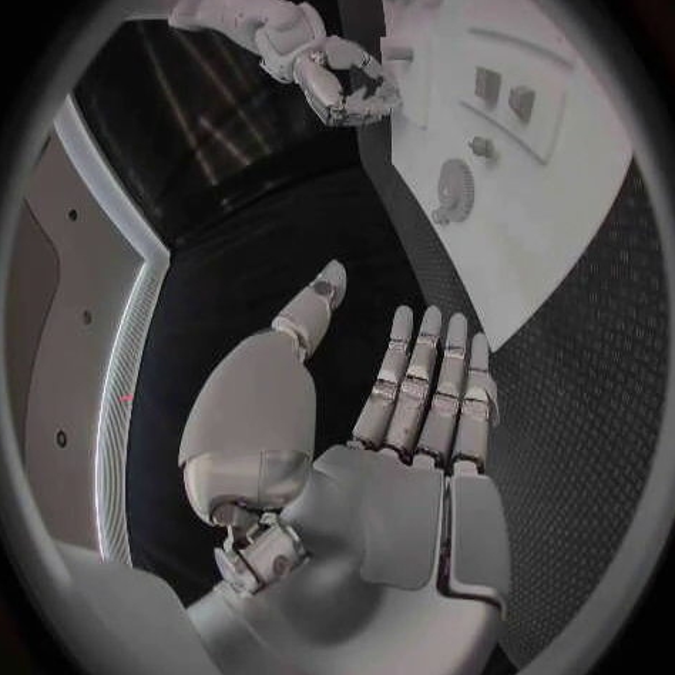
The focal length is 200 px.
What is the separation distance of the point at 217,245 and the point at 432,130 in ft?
5.510

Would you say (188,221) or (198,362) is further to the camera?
(188,221)

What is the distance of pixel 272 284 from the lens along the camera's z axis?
1.072 m

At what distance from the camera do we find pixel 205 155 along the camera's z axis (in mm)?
1075

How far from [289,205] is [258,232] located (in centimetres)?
31.2

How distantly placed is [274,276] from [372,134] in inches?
32.58

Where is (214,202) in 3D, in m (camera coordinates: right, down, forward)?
(-1.140, -0.989, 1.406)

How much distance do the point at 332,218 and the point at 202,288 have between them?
1.008 meters

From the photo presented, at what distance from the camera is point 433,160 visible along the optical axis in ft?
0.679

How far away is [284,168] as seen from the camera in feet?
4.460

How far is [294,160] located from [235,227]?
2.187ft

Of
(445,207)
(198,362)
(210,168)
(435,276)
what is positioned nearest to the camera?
(445,207)

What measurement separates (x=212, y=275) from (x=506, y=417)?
158.3 cm

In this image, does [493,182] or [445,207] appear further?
[445,207]

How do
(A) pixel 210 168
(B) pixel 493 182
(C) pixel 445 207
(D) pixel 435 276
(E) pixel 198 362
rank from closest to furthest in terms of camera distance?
1. (B) pixel 493 182
2. (C) pixel 445 207
3. (D) pixel 435 276
4. (E) pixel 198 362
5. (A) pixel 210 168

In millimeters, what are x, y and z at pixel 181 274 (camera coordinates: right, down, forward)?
(-1352, -434, 1320)

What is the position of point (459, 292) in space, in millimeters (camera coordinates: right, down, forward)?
(181, -53, 251)

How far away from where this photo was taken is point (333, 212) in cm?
125.3

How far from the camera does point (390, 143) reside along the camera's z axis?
0.338 m

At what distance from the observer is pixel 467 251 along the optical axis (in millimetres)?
198

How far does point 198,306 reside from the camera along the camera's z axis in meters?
1.115

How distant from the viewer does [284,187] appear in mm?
1489

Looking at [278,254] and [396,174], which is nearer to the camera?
[396,174]
